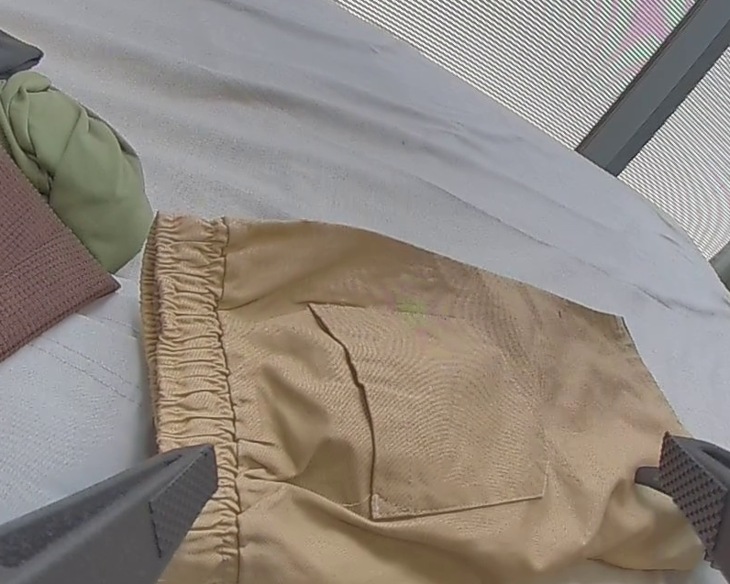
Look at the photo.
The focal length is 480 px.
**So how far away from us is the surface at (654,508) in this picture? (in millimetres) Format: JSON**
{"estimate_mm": 273}

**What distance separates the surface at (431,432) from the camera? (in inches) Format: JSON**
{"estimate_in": 8.1}

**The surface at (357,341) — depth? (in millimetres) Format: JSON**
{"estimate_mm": 227}

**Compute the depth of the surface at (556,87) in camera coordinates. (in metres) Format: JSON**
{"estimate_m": 1.228}

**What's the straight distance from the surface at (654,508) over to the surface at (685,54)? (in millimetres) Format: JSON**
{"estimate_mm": 1357}

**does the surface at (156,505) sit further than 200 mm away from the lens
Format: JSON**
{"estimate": false}

